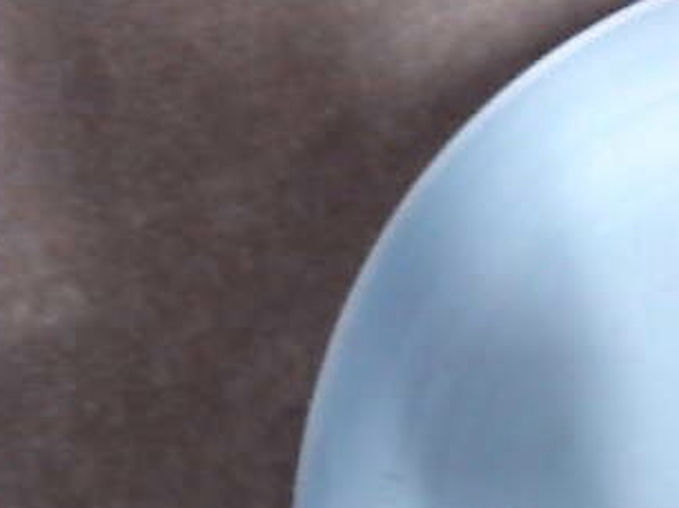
1. Work out how far pixel (377,10) is from the camera's viewpoint. [centimeters] Answer in a sentence.
It's roughly 20.9 cm from the lens.
2. Camera-to-pixel (395,268) range (centimeters)? Answer in a sentence.
That's 17.0 cm.
3. Tell me how far it is between pixel (642,489) and pixel (232,364). [centimeters] Tell me briefly.
roughly 7.7 cm
4. What is the distance between the camera and pixel (544,268) (centimeters)? Answer in a sentence.
Pixel (544,268) sits about 18.6 cm away.
5. Let me know the depth of pixel (504,105). [centimeters] Tell me briefly.
17.4 cm from the camera.
6. Depth reading at pixel (646,348) (centimeters)? Tell me briefly.
Depth: 18.4 cm.
7. From the viewpoint of this shot, is pixel (642,489) under 25 cm away? Write 1 for yes and 0 for no.
1
8. Is pixel (232,364) less than 8 cm away from where the picture was taken? Write 1 for yes and 0 for no.
0
